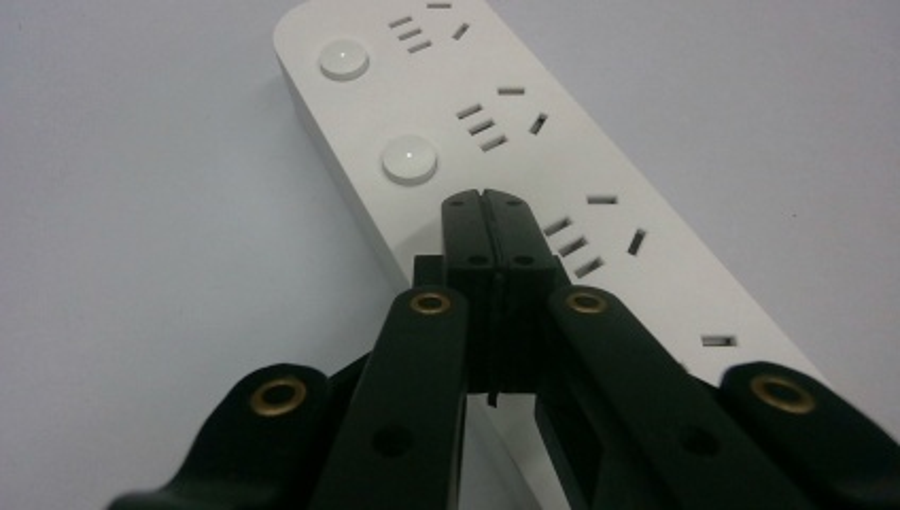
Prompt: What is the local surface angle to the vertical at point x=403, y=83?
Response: 90°

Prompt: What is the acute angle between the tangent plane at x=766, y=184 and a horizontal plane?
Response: 0°

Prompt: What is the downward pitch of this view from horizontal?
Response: 64°

